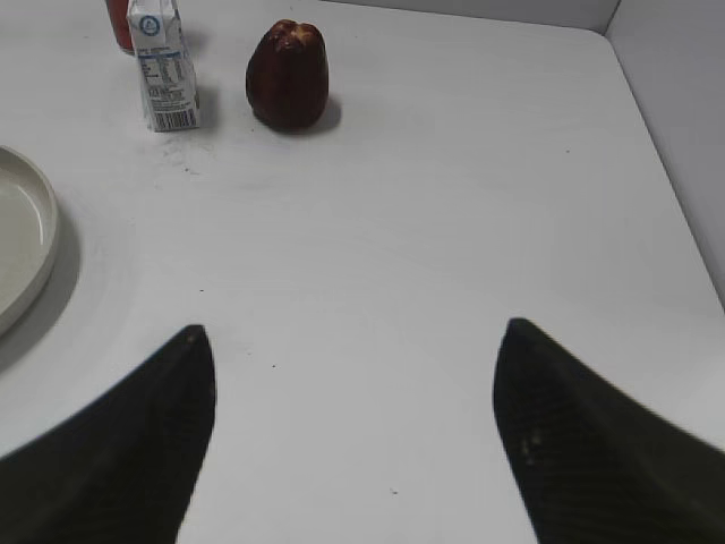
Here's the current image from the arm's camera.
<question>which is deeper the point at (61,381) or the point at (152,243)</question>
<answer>point at (152,243)</answer>
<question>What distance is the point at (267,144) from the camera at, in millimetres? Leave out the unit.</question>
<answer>459</answer>
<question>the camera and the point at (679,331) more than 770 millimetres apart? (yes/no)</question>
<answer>No</answer>
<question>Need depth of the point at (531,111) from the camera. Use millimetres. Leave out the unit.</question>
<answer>508</answer>
